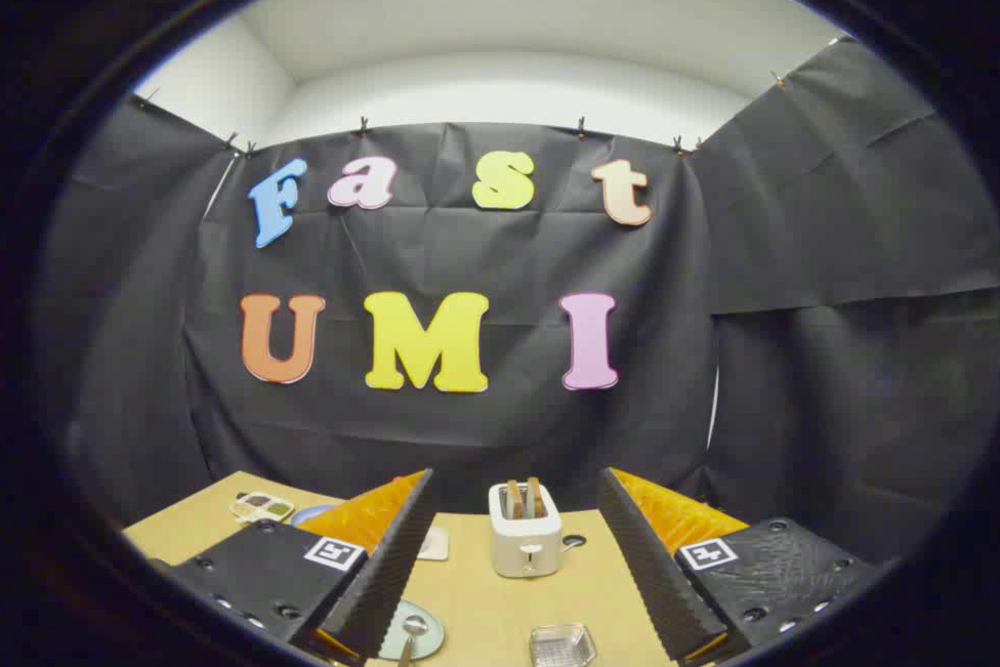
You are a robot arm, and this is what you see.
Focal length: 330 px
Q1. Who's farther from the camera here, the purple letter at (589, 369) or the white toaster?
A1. The purple letter

